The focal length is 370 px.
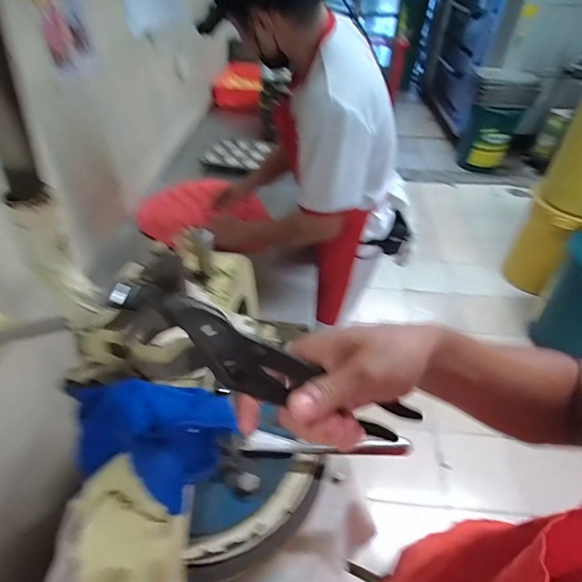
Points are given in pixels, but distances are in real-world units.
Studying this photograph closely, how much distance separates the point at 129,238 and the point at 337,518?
0.943 m

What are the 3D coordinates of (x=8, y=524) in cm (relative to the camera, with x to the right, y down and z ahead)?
(-58.9, 48.8, 78.1)

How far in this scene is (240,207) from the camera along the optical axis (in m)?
1.172

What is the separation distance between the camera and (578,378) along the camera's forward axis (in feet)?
1.143

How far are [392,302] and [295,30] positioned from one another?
1.709m

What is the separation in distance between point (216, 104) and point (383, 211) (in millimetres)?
1390

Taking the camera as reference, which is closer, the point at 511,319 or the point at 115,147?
the point at 115,147

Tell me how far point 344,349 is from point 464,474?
150.9 cm

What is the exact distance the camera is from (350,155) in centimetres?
83.6

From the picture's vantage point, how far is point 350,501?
2.267 feet

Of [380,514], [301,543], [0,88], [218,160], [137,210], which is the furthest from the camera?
[218,160]

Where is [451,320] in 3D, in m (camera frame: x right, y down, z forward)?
(0.853, 0.155, 1.986)

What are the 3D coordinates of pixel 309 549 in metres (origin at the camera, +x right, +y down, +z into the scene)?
(0.031, 0.430, 0.622)

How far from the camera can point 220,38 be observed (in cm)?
195.0

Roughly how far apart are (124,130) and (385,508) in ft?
4.978

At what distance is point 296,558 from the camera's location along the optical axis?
61.5 centimetres

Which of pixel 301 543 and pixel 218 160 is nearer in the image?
pixel 301 543

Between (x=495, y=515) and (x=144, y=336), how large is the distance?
1.579m

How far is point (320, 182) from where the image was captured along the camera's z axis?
99.4cm

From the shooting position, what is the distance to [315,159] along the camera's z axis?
0.923m

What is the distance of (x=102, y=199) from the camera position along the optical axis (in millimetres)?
1078

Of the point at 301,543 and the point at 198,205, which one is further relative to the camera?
the point at 198,205

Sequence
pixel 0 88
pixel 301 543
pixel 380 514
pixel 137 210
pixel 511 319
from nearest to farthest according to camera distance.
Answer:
1. pixel 0 88
2. pixel 301 543
3. pixel 137 210
4. pixel 380 514
5. pixel 511 319
